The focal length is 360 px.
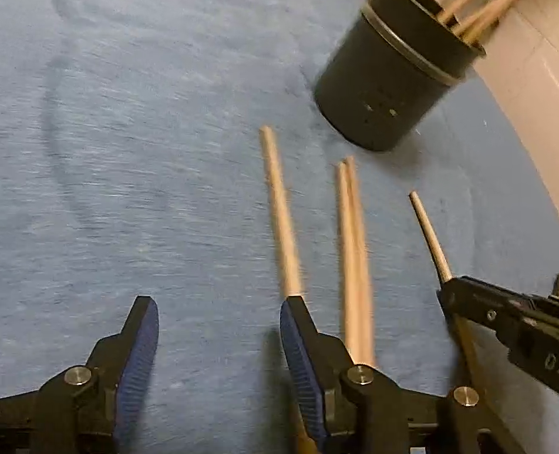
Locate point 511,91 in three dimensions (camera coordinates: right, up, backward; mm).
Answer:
(482, 258, -583)

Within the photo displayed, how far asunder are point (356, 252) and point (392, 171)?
0.284ft

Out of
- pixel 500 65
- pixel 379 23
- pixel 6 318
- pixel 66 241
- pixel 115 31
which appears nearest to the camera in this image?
pixel 6 318

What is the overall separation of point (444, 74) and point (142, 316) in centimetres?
18.9

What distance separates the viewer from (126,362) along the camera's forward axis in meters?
0.08

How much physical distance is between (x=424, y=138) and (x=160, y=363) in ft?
0.87

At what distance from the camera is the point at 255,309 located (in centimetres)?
14.3

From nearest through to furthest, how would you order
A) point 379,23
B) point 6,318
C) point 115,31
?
point 6,318, point 379,23, point 115,31

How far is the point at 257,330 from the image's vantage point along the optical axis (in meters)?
0.14

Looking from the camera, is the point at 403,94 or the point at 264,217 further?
the point at 403,94

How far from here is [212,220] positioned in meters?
0.15

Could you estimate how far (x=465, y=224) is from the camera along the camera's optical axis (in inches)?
9.75

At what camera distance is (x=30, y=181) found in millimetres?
125

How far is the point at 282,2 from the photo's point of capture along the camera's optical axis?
31.8cm

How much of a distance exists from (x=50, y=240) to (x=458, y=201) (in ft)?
0.89

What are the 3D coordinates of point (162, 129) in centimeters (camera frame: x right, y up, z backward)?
(-5.7, 4.9, -16.9)

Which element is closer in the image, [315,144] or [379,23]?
[379,23]

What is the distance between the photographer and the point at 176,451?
0.10m

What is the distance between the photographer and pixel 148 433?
10.2cm

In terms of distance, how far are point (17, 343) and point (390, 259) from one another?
0.589 ft

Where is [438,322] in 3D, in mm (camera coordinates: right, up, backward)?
(91, -53, -186)

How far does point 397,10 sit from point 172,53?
0.457 ft
